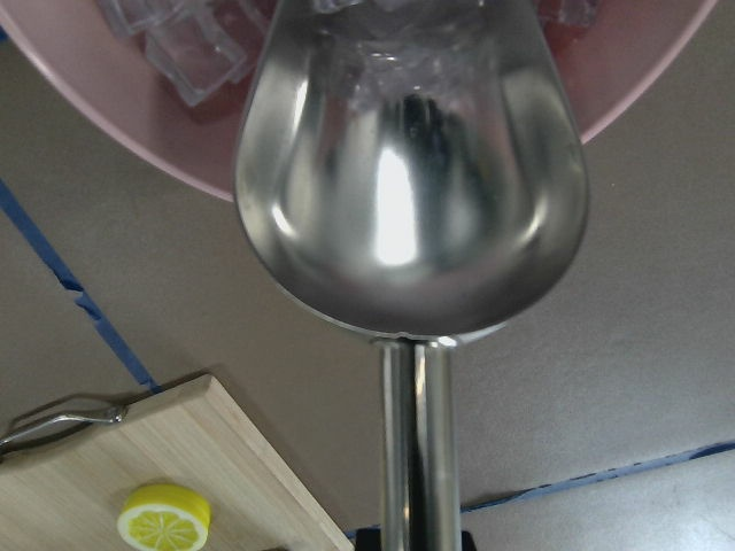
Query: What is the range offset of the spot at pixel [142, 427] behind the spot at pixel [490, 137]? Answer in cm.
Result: ~19.8 centimetres.
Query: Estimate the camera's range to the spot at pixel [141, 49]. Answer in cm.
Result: ~17.6 centimetres.
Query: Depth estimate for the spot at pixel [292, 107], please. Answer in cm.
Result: ~14.0 centimetres.
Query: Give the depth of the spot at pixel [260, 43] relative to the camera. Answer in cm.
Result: ~18.5 centimetres.
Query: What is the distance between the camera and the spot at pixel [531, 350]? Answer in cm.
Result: ~33.0 centimetres.
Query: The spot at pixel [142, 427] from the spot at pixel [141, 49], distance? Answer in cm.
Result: ~24.1 centimetres.
